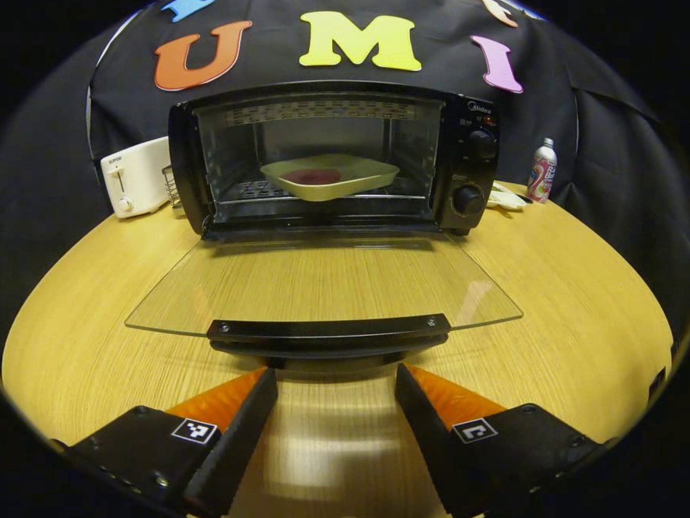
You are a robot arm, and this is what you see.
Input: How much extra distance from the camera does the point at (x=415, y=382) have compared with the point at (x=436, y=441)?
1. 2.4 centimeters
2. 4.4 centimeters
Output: 2
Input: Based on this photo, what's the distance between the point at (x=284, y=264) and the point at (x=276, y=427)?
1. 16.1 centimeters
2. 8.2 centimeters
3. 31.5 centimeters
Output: 1
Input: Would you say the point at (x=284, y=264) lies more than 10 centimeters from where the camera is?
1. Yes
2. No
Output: 1
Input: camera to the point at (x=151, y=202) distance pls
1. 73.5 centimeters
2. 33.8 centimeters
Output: 2
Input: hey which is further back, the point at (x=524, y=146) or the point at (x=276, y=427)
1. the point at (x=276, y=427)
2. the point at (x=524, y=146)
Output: 2
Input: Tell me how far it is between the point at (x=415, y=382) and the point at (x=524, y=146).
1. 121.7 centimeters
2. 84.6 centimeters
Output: 2
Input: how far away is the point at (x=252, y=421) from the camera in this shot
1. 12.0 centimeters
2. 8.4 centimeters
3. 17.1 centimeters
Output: 2
